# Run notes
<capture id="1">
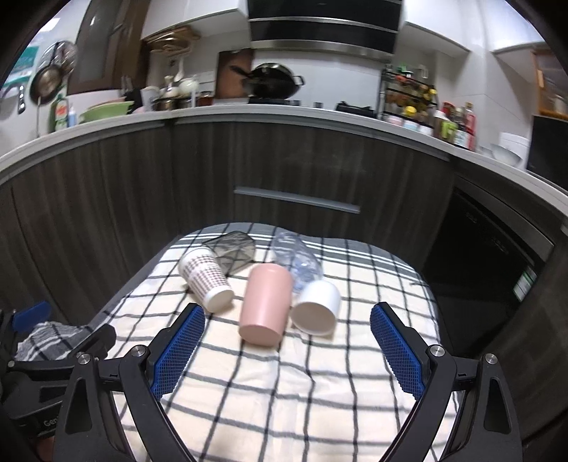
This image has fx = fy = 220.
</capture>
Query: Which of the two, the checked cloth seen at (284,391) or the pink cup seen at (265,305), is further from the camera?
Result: The pink cup.
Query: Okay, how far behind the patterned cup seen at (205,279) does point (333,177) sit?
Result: 56.9 centimetres.
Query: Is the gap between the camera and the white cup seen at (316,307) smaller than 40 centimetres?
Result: Yes.
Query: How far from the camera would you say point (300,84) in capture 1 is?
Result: 91.3 centimetres.
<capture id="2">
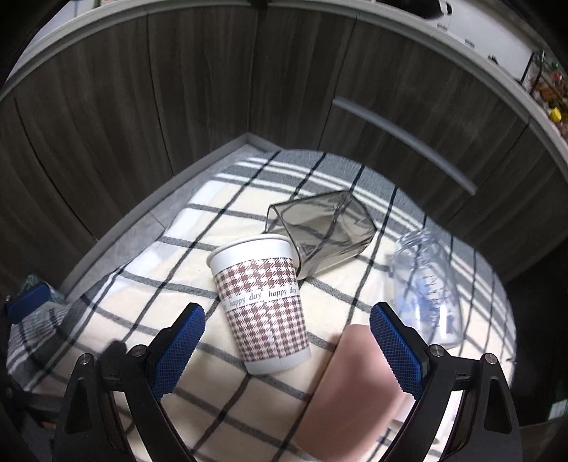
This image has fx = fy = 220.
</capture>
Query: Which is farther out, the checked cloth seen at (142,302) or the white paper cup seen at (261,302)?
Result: The checked cloth.
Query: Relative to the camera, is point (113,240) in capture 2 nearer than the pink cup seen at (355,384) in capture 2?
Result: No.
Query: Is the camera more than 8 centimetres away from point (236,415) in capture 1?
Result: Yes.
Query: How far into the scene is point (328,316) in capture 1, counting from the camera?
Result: 27.9 centimetres.
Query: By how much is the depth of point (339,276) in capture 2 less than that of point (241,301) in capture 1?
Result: 12.8 centimetres.
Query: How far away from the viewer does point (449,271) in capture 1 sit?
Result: 70.1 centimetres.
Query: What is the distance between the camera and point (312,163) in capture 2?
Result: 31.3 centimetres.
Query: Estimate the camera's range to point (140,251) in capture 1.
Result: 90.3 centimetres.
